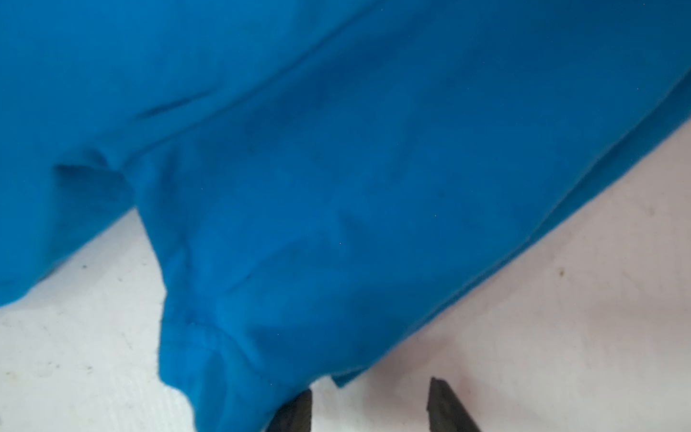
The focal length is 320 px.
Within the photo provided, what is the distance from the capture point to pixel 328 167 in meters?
0.098

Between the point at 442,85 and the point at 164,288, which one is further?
the point at 164,288

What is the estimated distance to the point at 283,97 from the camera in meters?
0.097

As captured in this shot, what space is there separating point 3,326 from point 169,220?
90 mm

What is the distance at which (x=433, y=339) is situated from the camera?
0.107 metres

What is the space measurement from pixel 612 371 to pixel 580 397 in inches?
0.50

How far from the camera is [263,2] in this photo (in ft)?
0.311

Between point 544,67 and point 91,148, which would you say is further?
point 91,148

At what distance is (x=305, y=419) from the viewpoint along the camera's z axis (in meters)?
0.082

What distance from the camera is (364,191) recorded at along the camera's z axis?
0.318 feet

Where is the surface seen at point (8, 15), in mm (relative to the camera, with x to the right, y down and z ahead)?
(-110, -62, 113)

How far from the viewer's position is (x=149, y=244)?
116mm

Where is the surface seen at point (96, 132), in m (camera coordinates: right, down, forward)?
(-0.078, -0.025, 0.107)

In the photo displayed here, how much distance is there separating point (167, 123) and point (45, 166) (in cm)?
4.6

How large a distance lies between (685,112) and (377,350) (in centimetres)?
11.0

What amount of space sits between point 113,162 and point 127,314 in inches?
2.08

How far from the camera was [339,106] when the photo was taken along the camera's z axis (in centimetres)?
9.6

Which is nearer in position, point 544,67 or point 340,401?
point 544,67

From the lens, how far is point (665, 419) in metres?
0.096

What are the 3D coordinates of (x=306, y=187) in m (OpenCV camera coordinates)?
(-0.012, -0.008, 0.099)

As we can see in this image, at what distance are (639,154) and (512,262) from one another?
46 millimetres
